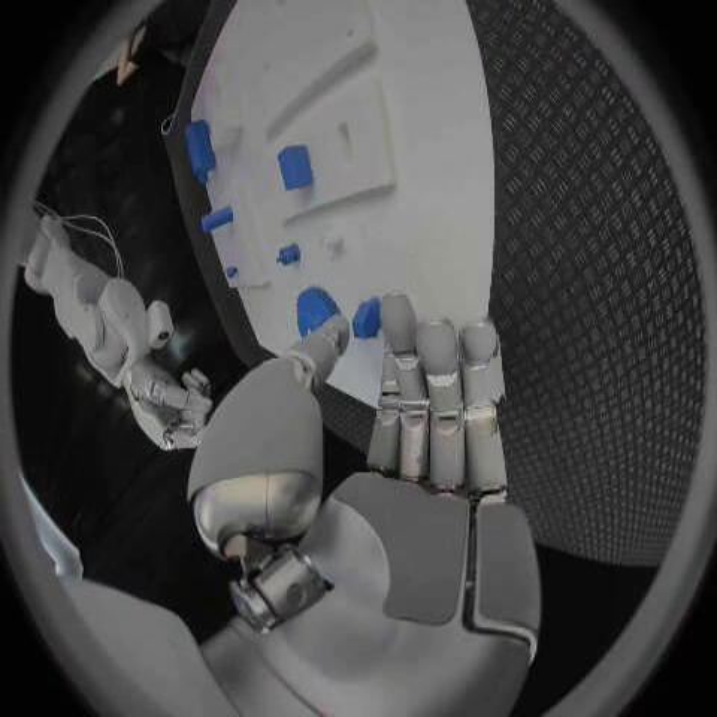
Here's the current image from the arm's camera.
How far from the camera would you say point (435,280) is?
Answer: It's about 11.1 cm away.
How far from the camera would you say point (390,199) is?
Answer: It's about 10.2 cm away.
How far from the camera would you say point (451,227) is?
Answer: It's about 9.2 cm away.
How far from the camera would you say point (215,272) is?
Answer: It's about 35.6 cm away.
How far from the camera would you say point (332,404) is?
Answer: It's about 27.8 cm away.
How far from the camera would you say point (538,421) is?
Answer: It's about 10.8 cm away.
